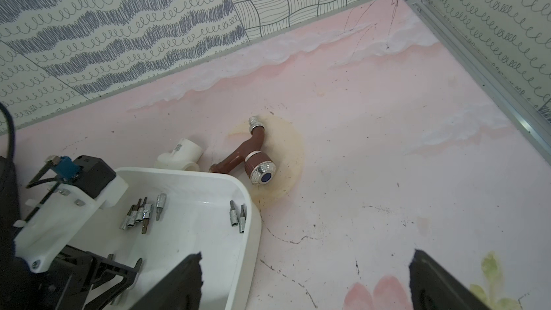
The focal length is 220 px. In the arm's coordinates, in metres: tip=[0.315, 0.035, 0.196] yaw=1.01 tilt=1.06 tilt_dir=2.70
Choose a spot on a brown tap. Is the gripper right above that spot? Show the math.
Brown tap: at (261, 167)
Spot straight below the gripper: (337, 283)
Gap right in the picture ~ -0.088 m
Gap up in the picture ~ 0.119 m
Picture right, in the arm's axes = (cos(yaw), sin(yaw)) = (cos(1.01), sin(1.01)) = (0.532, 0.847)
Picture up, in the arm's axes = (-sin(yaw), cos(yaw)) = (-0.847, 0.532)
Move = gap right * picture right + gap up * picture up = -0.088 * (0.532, 0.847) + 0.119 * (-0.847, 0.532) = (-0.148, -0.011) m
Goal = tip + move = (0.315, 0.035) + (-0.148, -0.011) = (0.167, 0.024) m
Distance to move = sqrt((-0.148)**2 + (-0.011)**2) = 0.148 m
Lined up (within 0.02 m)? 0.148 >= 0.02, so no
